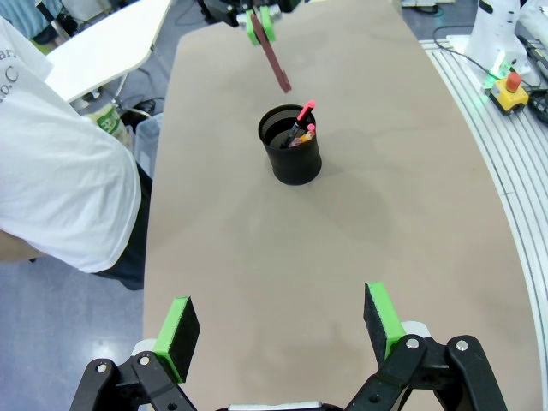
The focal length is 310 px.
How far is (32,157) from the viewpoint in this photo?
1.369 ft

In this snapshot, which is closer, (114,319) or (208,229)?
(208,229)

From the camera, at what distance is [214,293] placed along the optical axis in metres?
0.453

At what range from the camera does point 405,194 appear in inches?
17.74

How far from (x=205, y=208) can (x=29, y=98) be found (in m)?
0.396

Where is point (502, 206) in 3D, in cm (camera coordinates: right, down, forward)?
(36.2, -0.9, 40.3)

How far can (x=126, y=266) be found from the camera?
0.709m

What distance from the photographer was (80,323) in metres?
1.532

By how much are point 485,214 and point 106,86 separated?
300.1 cm

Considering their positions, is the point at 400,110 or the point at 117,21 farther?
the point at 117,21

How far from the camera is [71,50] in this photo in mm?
1036

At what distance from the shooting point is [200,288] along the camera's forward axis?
46.1 cm

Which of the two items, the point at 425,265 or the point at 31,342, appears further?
the point at 31,342

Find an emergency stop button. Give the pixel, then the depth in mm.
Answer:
[512, 87], 552 mm

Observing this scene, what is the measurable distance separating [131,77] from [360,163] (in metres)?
2.654

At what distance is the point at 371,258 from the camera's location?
42.5 centimetres

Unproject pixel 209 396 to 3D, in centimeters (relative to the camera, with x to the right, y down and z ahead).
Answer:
(-9.5, 26.5, 38.9)

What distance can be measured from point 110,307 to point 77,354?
0.409m
